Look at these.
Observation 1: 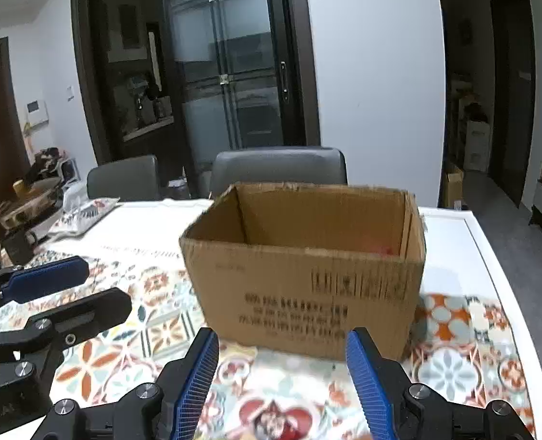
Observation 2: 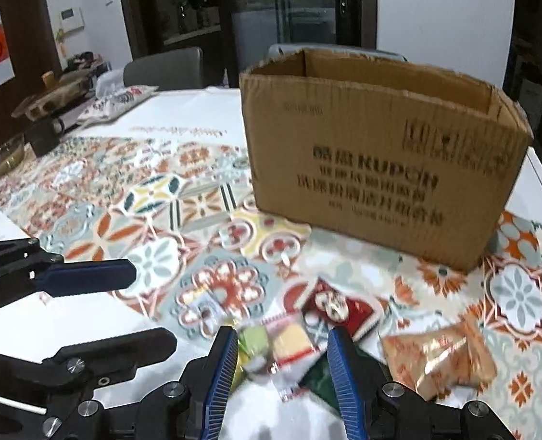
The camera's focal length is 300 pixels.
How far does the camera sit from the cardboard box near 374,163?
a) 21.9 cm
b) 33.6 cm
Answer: a
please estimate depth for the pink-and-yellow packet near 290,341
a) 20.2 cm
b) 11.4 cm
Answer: a
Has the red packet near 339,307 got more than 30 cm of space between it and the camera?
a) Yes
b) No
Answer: b
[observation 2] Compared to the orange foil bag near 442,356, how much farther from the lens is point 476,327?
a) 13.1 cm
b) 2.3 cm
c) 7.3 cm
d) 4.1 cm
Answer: b
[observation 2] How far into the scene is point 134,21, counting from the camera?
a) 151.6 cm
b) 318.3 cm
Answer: a
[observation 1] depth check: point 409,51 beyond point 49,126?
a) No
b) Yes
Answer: a
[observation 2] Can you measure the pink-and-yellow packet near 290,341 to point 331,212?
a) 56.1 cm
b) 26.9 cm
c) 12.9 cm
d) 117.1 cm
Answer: c
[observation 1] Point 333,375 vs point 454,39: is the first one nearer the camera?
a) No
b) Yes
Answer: b
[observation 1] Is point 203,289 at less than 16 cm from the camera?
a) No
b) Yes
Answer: a
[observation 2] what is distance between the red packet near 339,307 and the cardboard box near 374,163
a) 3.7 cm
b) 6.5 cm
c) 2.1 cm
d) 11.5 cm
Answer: d
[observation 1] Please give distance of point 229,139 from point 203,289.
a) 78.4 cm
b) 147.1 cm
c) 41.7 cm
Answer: b
